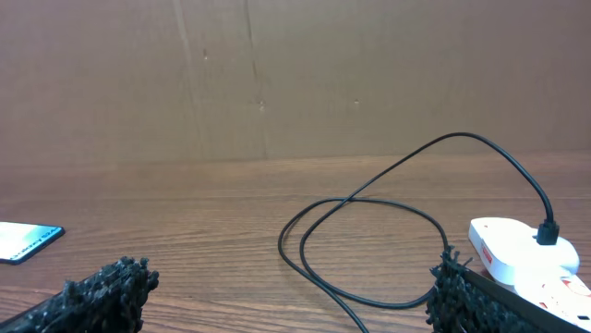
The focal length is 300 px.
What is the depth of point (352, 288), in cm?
32.3
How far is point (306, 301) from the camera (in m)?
0.314
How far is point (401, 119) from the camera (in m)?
0.590
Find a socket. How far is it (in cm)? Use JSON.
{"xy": [517, 242], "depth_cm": 28.3}
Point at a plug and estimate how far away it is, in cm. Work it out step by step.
Position in the image: (549, 232)
Edge pixels: (547, 218), (547, 244)
Span in the image = 244 - 218 = 26 px
True span ~ 2.3 cm
Depth = focal length * true span / span in the image = 300 * 2.3 / 26 = 26.5 cm
